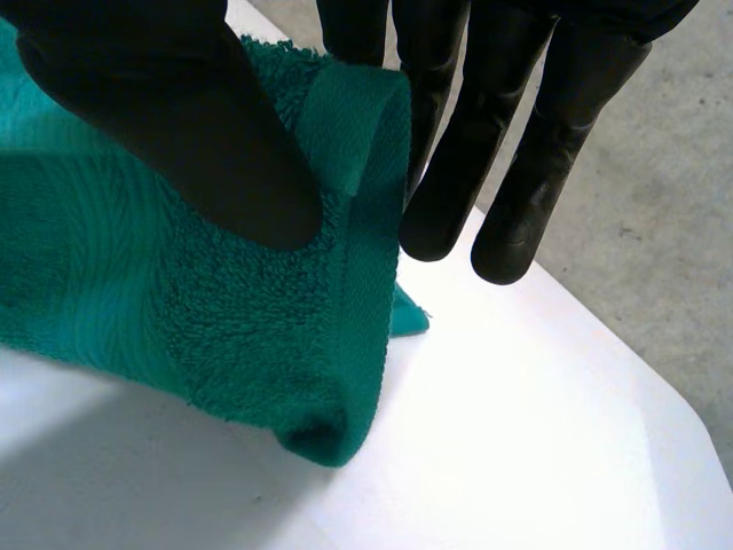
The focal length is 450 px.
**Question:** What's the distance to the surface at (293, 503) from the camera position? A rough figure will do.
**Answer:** 17 cm

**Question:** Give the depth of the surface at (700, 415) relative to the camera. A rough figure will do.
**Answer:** 60 cm

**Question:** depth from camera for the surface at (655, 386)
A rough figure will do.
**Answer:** 56 cm

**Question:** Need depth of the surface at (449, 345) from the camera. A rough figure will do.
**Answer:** 31 cm

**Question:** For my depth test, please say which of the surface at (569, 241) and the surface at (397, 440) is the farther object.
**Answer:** the surface at (569, 241)

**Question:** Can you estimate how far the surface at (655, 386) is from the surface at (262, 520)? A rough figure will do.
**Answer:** 57 cm

